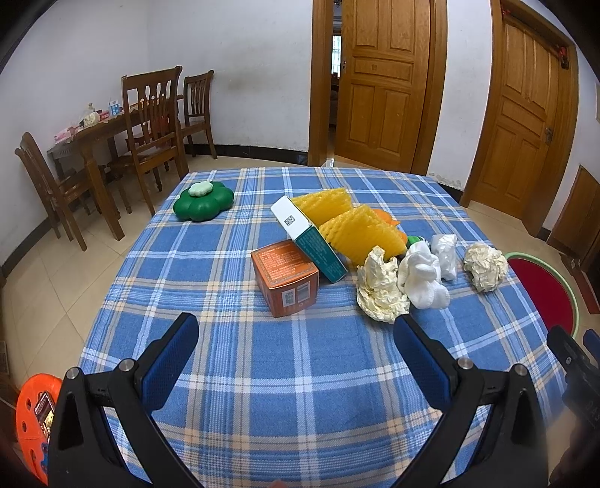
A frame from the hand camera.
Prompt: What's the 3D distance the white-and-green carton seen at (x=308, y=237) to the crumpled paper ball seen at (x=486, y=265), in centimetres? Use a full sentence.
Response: The 3D distance between the white-and-green carton seen at (x=308, y=237) and the crumpled paper ball seen at (x=486, y=265) comes to 20.8 centimeters.

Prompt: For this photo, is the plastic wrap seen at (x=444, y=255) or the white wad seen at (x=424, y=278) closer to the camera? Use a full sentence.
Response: From the camera's viewpoint, the closer of the plastic wrap seen at (x=444, y=255) and the white wad seen at (x=424, y=278) is the white wad.

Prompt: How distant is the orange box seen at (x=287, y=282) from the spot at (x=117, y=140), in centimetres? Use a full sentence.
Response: The spot at (x=117, y=140) and the orange box seen at (x=287, y=282) are 274.4 centimeters apart.

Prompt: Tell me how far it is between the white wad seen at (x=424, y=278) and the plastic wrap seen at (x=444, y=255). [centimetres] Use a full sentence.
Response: The vector from the white wad seen at (x=424, y=278) to the plastic wrap seen at (x=444, y=255) has a length of 7.4 centimeters.

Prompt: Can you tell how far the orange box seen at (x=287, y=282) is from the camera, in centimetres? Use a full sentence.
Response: By my estimate, the orange box seen at (x=287, y=282) is 17.7 centimeters from the camera.

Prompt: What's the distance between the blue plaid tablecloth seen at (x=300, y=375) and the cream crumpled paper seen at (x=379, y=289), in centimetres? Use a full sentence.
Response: Measured point to point, the blue plaid tablecloth seen at (x=300, y=375) and the cream crumpled paper seen at (x=379, y=289) are 9.7 centimeters apart.

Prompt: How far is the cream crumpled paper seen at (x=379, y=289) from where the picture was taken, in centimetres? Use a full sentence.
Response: Relative to the camera, the cream crumpled paper seen at (x=379, y=289) sits at a depth of 18.8 centimeters.

